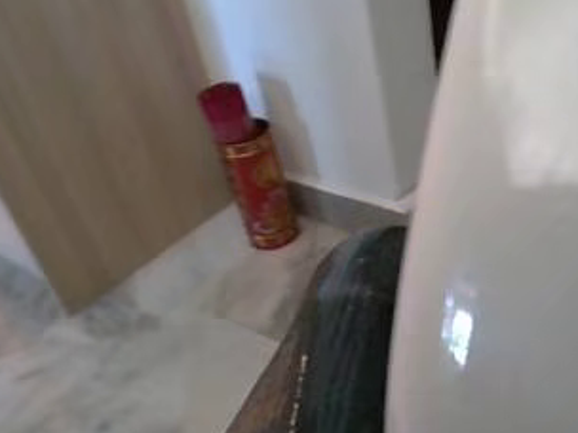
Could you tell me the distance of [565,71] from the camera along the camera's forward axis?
0.06 meters

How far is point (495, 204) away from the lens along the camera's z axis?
0.219ft

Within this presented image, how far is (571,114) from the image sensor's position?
6.2 centimetres

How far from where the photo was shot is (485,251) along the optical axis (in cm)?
6.7

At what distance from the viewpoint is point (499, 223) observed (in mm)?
66

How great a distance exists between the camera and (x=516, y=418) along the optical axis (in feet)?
0.22

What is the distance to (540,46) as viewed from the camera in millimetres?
63

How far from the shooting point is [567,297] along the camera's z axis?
0.06m
